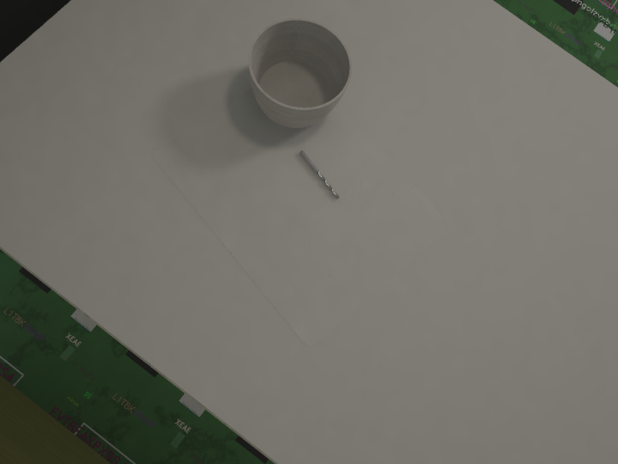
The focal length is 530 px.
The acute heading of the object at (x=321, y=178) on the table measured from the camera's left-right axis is 52°.
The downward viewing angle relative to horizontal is 72°.
